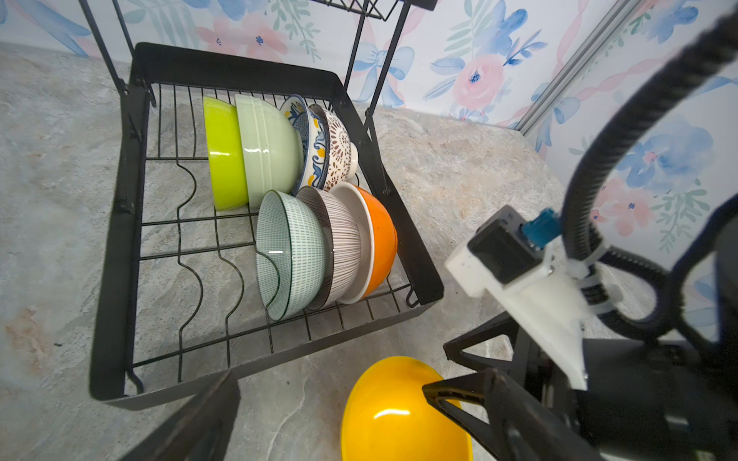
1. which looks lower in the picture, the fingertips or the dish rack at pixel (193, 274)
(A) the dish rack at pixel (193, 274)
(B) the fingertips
B
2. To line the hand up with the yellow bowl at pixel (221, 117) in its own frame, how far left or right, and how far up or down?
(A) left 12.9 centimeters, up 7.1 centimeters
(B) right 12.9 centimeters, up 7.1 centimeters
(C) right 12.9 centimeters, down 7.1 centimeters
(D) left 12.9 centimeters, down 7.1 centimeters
A
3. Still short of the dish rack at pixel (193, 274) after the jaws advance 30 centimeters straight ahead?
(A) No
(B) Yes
A
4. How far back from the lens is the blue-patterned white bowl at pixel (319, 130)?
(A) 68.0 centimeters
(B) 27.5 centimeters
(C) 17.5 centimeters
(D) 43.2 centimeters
B
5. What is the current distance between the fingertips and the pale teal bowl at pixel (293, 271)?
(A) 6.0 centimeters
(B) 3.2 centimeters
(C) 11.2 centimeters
C
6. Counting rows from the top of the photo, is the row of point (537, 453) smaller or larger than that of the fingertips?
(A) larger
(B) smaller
A
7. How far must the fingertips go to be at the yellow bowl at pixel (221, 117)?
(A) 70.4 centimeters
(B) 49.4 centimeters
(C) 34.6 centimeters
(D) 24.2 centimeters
D
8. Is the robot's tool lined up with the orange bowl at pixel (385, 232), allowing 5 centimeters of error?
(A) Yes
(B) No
A
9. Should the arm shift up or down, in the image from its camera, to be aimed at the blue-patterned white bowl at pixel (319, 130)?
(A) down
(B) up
B
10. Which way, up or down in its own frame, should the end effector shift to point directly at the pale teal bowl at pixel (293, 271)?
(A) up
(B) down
B
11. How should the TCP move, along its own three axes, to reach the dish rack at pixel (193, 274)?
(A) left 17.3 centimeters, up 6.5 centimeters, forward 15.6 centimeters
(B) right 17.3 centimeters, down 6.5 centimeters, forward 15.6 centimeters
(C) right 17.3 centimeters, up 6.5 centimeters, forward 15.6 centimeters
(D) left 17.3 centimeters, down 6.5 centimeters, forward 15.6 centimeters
D
